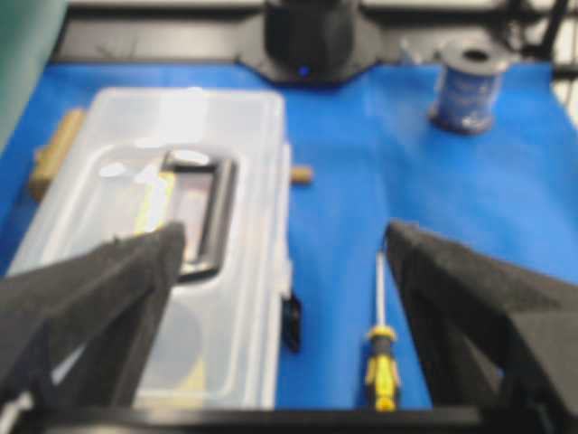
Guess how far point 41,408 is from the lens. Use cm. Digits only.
8.9
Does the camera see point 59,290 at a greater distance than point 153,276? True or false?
false
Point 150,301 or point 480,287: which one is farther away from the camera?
point 150,301
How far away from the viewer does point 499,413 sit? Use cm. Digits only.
9.4
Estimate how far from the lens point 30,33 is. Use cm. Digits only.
68.3
